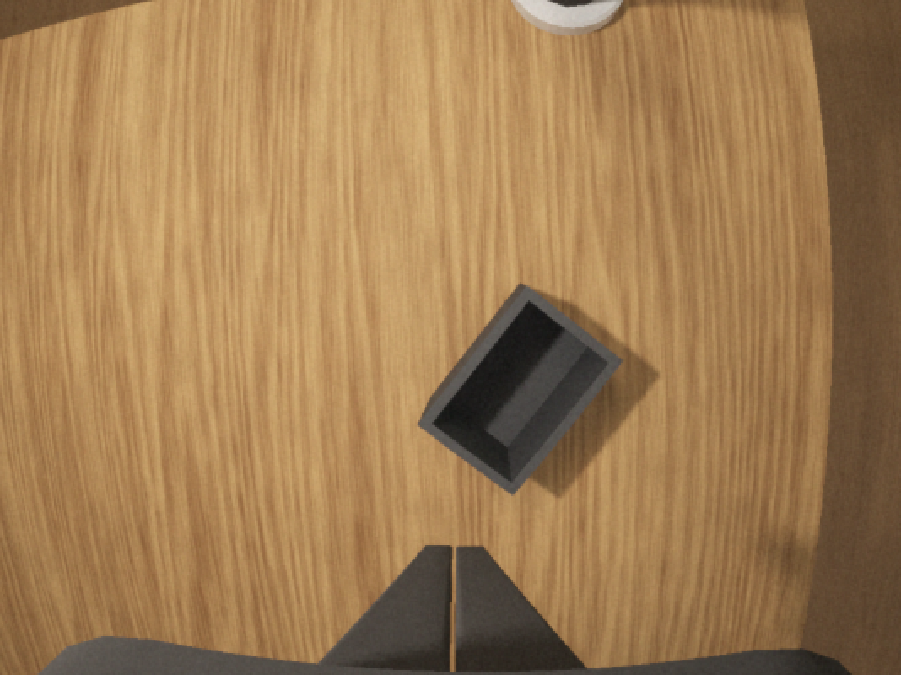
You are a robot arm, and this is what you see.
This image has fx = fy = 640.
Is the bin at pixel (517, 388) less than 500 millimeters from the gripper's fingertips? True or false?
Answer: true
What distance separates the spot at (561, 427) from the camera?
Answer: The spot at (561, 427) sits about 368 millimeters away.
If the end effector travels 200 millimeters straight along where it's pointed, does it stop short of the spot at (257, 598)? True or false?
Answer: true
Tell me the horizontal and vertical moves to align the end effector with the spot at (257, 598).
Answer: Go 166 millimeters to the left and 202 millimeters down.
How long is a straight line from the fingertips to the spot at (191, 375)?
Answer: That's about 394 millimeters.
